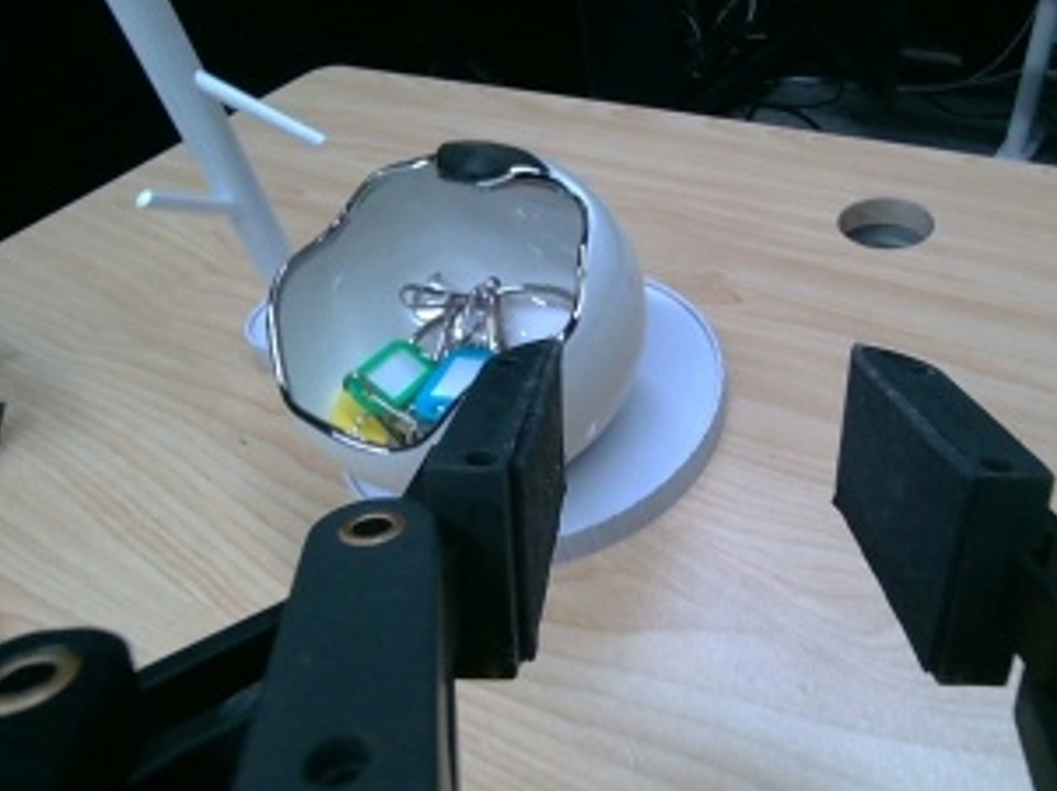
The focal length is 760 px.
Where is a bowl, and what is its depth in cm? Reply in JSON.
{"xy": [470, 264], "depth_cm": 33.0}
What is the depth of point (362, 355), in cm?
30.4
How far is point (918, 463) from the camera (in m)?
0.083
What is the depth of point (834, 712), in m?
0.232
